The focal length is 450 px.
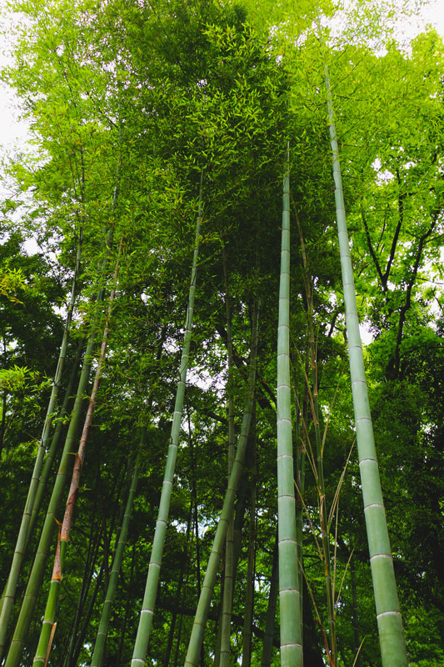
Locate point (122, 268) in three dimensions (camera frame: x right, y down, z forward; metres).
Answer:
(-0.88, -0.58, 4.03)

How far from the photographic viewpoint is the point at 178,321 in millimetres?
5102

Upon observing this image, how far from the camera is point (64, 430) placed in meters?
5.42

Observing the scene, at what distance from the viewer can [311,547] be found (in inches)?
280

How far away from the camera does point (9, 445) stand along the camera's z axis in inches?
248

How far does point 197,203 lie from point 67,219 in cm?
151

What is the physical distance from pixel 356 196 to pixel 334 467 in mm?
3200

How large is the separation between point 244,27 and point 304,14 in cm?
89

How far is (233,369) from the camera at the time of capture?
4.30 meters

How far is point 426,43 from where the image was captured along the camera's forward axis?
599cm

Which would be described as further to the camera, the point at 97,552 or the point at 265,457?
the point at 97,552

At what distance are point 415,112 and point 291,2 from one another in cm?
144

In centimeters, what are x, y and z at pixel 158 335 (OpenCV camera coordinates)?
(-73, 2, 521)

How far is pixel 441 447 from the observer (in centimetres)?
590

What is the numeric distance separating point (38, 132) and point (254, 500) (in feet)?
14.8

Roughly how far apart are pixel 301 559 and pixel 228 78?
4242mm

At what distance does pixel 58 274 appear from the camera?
5.84 meters

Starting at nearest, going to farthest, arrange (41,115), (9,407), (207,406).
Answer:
(41,115) → (207,406) → (9,407)

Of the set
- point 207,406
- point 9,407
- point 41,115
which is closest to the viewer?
point 41,115

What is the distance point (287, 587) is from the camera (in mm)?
1985

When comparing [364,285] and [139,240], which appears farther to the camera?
[364,285]

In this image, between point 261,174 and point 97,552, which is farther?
point 97,552

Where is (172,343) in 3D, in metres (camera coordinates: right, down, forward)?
(-0.57, 0.11, 5.29)
